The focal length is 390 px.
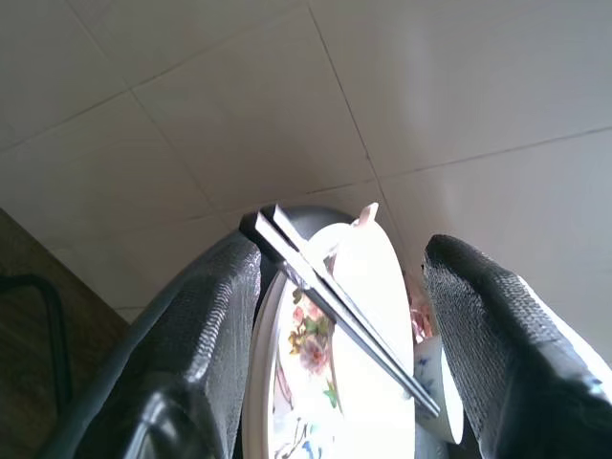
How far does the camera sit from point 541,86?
0.329 m

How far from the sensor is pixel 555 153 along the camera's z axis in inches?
14.42

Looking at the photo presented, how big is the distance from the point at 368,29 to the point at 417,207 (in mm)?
206

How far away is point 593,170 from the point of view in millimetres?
369

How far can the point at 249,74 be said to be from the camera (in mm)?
396

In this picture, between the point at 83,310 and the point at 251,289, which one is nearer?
the point at 251,289

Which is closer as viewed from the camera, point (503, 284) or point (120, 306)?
point (503, 284)

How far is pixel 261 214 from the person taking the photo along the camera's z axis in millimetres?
120

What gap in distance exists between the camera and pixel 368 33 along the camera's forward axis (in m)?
0.338

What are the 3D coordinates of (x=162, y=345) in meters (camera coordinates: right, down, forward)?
(-0.023, 0.019, 0.061)

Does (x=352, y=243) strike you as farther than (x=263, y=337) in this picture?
Yes

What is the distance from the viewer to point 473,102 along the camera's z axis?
354 mm

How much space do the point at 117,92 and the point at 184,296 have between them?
471 mm

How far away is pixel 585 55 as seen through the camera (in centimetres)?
30.6

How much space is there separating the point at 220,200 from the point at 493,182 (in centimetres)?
34.6

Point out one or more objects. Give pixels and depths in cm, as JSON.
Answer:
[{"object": "chopsticks", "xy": [335, 297], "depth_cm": 18.1}]

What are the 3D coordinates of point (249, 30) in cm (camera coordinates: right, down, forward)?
(-5.3, -18.4, 36.4)

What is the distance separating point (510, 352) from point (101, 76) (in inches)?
20.11
